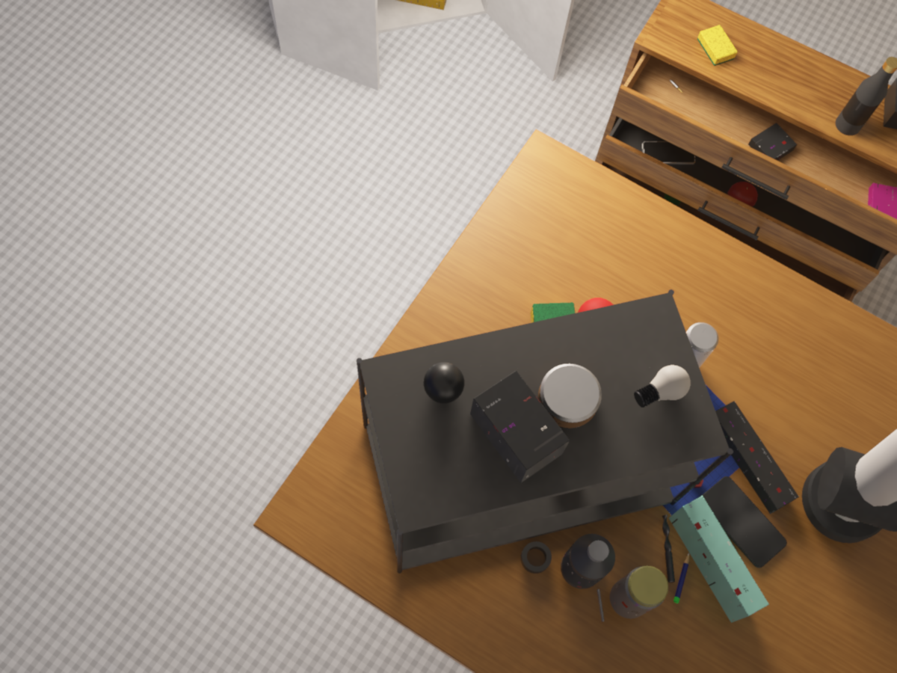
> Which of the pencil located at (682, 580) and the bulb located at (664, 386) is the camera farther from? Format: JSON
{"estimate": "pencil"}
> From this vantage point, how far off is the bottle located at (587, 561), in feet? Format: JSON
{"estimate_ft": 5}
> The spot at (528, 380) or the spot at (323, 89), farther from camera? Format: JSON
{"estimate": "spot at (323, 89)"}
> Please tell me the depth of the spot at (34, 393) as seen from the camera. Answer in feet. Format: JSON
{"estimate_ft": 9}
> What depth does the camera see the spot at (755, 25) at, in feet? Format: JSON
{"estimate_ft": 8}
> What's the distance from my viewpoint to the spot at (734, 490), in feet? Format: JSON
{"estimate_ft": 6}
